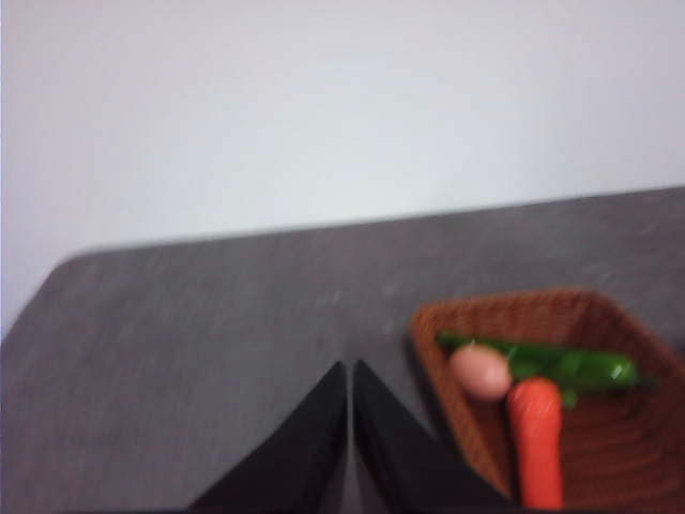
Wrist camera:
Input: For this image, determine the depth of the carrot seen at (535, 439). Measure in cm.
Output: 35cm
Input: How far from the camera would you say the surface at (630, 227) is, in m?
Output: 0.73m
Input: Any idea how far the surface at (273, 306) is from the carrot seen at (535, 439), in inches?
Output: 13in
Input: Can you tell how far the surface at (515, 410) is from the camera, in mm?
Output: 374mm
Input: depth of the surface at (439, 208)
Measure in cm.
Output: 78cm
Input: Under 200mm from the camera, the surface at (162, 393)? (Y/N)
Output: N
